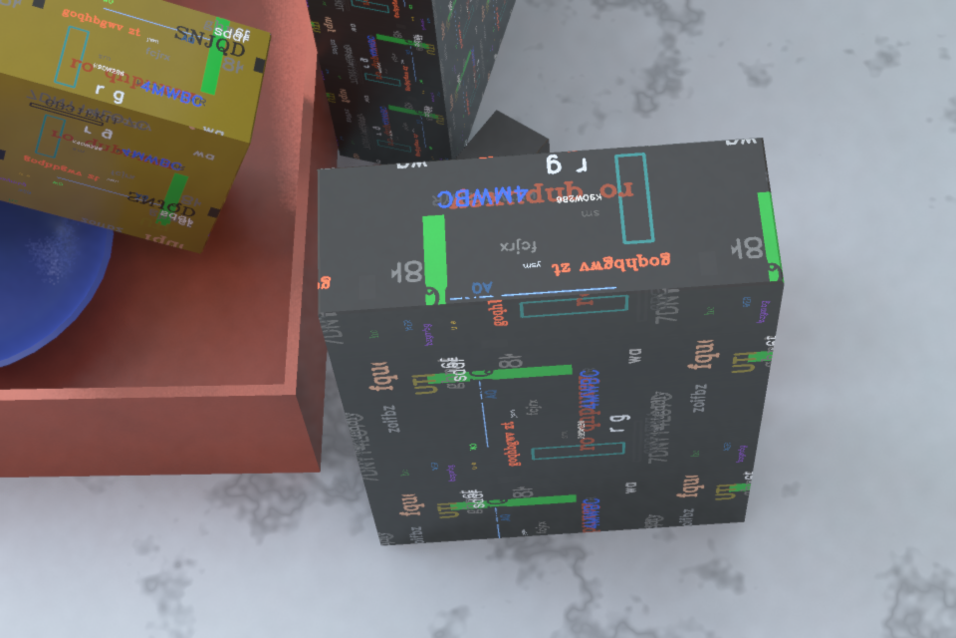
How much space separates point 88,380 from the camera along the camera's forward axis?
2.753 feet

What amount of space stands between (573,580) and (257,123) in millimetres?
277

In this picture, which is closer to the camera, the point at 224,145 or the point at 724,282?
the point at 724,282

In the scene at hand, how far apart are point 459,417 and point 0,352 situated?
0.833ft

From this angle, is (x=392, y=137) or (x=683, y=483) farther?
(x=392, y=137)

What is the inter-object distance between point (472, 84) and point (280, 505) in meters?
0.218

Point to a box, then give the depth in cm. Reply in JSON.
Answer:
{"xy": [552, 336], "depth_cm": 63.9}

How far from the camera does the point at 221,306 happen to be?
0.854m

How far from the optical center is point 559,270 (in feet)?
2.040

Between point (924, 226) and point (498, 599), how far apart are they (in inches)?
10.35

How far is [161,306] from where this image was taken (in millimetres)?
855

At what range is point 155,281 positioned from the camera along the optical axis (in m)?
0.862

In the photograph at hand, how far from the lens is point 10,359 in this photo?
814 mm

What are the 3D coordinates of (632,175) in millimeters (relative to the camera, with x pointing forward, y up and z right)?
(638, 49, 53)

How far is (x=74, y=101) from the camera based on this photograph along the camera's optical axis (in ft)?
2.500

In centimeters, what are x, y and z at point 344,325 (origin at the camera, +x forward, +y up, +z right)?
(62.6, -0.2, -4.5)

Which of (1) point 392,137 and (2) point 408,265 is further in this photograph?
(1) point 392,137

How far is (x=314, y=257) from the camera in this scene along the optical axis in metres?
0.808
